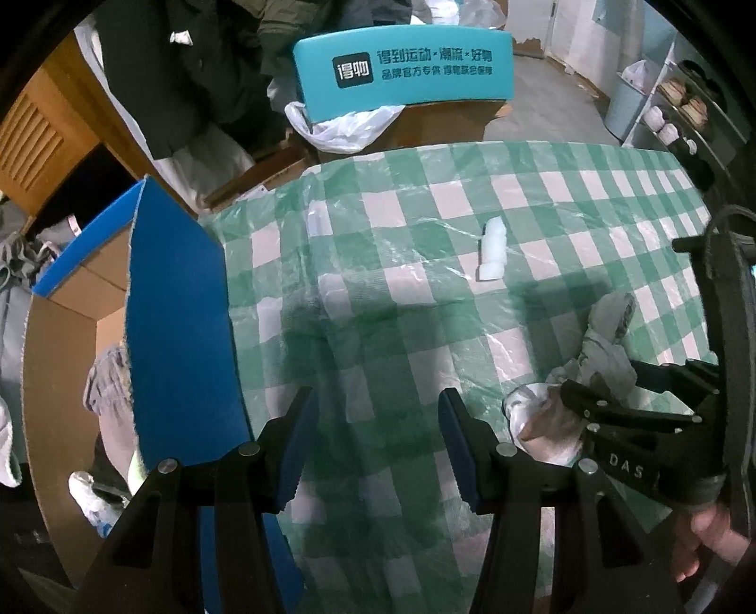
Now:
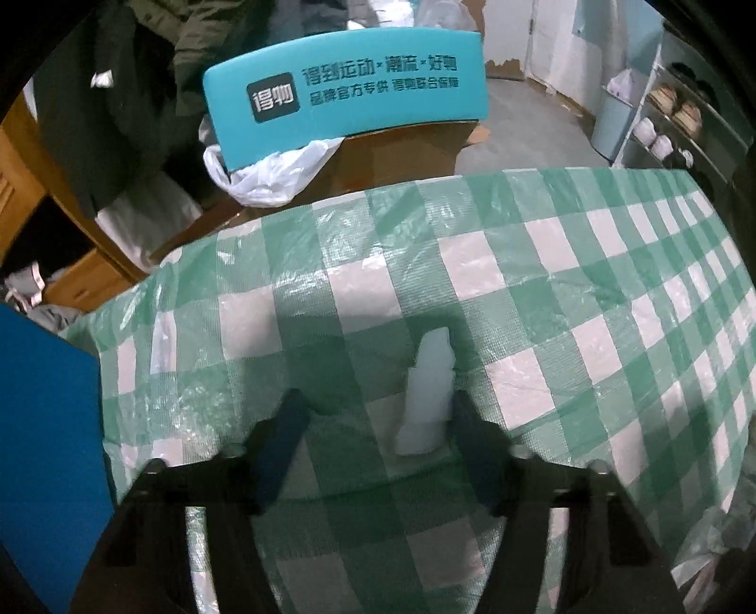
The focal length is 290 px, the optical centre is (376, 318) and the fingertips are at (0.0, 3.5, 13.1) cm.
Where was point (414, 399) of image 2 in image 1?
[487, 249]
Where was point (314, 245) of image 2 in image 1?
[420, 171]
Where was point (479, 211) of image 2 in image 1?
[513, 163]
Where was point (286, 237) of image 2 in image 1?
[402, 164]
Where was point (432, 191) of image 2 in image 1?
[485, 148]
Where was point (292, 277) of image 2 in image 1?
[407, 187]
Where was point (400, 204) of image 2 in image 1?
[467, 154]
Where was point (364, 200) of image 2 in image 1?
[447, 149]
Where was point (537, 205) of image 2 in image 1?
[547, 163]
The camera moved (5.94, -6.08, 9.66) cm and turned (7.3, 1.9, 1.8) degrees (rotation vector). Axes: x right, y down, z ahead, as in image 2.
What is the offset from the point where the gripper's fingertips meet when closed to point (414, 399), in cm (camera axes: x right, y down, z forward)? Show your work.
Same point in image 1: (487, 249)
Lens distortion: too large to triangulate
Depth by eye ≈ 11.6 cm
Right of the camera ≈ 1.6 cm
Down from the camera ≈ 3.4 cm
Offset = (right, down, depth) - fingertips = (1.6, 3.4, 11.6) - (0.0, 3.5, 13.1) = (1.6, -0.1, -1.5) cm
Would closing now pinch that exact spot? yes
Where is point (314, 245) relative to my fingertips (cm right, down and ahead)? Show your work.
Same point in image 1: (420, 171)
Lens distortion: too large to triangulate
Depth by eye ≈ 14.6 cm
Right of the camera = (x - centre x) · depth / focal length = (314 - 376) · 14.6 / 290 = -3.1 cm
Down from the camera = (y - centre y) · depth / focal length = (245 - 318) · 14.6 / 290 = -3.7 cm
Offset = (right, down, depth) - fingertips = (-3.1, -3.7, 14.6) - (0.0, 3.5, 13.1) = (-3.1, -7.2, 1.5) cm
Would closing now pinch that exact spot? no
